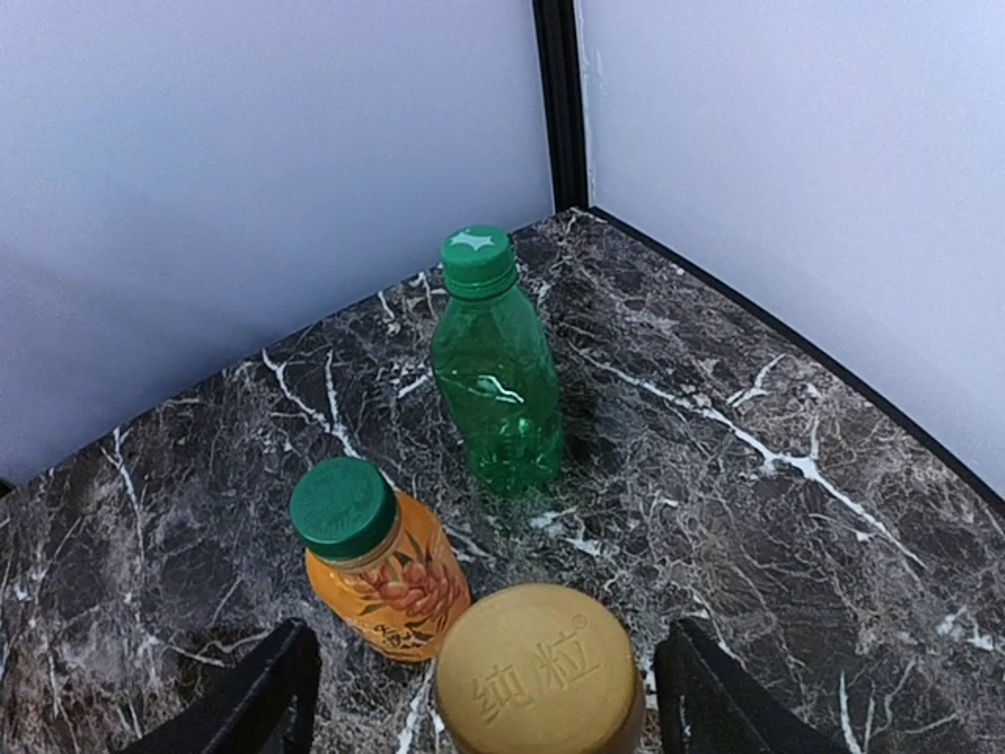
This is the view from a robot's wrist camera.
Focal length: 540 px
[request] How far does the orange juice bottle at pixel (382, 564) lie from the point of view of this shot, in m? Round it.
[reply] About 0.19 metres
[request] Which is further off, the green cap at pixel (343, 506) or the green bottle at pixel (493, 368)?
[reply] The green bottle
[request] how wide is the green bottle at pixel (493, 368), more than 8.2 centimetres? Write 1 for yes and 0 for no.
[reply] 0
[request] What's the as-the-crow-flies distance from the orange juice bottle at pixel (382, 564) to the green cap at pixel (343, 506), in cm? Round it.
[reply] About 3 centimetres
